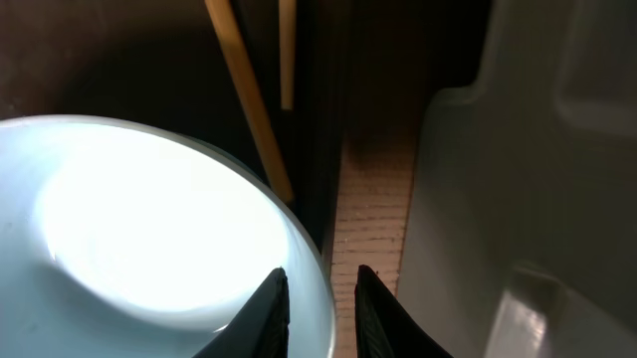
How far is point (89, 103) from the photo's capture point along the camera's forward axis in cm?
11.1

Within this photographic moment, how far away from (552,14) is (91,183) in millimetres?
144

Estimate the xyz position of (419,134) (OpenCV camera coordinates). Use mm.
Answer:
(41, -17, 128)

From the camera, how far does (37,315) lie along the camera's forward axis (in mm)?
115

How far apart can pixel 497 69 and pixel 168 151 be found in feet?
0.346

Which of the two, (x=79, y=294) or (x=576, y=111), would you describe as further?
(x=79, y=294)

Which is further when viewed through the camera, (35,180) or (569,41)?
(35,180)

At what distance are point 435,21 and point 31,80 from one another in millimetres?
140

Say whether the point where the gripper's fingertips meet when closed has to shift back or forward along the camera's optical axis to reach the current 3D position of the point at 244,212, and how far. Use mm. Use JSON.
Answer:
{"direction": "forward", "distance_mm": 28}

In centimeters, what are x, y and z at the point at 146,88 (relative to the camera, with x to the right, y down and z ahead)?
(-5.9, -3.1, 11.1)

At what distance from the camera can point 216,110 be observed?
116mm

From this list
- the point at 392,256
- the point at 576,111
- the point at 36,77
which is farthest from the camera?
the point at 392,256

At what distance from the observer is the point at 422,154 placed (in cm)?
12.7

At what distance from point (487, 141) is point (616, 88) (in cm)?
3.2

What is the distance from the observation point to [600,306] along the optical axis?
0.061m

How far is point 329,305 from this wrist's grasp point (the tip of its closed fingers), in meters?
0.008

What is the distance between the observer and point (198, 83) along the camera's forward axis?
11.3cm

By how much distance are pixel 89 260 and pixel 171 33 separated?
9.1 centimetres

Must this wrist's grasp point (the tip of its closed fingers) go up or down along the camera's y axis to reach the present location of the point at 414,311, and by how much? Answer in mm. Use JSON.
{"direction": "down", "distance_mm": 20}

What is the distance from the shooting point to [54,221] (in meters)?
0.116

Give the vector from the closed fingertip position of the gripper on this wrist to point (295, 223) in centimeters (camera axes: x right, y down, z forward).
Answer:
(-0.6, -2.1, 0.7)

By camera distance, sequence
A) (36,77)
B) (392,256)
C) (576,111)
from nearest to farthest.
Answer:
(576,111), (36,77), (392,256)

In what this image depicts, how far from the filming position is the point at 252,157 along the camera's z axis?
0.402 feet

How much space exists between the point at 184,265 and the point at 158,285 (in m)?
0.015

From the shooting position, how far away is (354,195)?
13.3 cm

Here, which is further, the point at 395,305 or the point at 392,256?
the point at 392,256

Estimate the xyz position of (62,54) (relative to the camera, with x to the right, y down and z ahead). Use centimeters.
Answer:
(-8.4, -4.1, 10.5)
